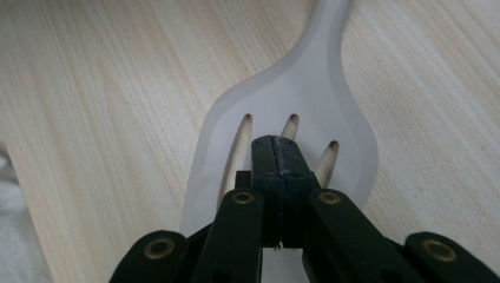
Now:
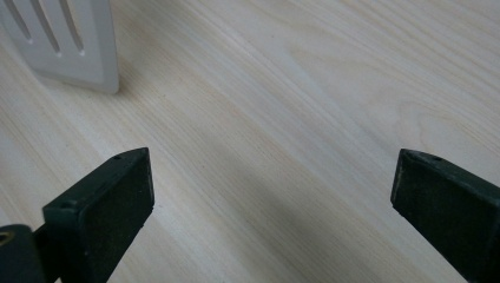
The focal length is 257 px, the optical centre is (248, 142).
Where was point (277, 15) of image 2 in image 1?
out of view
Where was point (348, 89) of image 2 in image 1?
out of view
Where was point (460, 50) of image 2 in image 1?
out of view
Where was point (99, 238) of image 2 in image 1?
on the gripper
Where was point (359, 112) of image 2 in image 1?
out of view
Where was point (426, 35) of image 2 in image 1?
out of view
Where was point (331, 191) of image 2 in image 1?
out of view
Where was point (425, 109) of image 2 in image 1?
out of view
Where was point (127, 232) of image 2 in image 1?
on the gripper
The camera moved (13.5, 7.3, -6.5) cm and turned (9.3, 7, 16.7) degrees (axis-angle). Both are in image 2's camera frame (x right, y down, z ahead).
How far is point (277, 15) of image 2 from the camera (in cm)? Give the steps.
Match in image 1: out of view, so can't triangulate
Depth ≈ 17.5 cm
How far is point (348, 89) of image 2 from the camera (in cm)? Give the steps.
Match in image 1: out of view, so can't triangulate
Depth ≈ 15.8 cm
